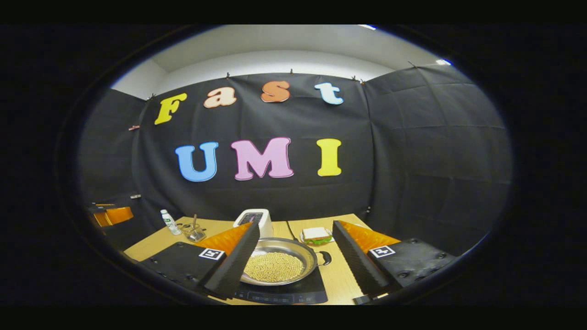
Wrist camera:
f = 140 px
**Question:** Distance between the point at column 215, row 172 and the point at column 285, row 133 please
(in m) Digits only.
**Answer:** 0.556

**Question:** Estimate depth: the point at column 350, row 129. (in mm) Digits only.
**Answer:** 877

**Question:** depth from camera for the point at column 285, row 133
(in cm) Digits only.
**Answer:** 83.4

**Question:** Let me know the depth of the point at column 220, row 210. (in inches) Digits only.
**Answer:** 35.2

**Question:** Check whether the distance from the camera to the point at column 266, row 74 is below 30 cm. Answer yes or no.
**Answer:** No.

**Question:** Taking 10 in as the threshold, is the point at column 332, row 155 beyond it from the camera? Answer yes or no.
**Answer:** Yes.

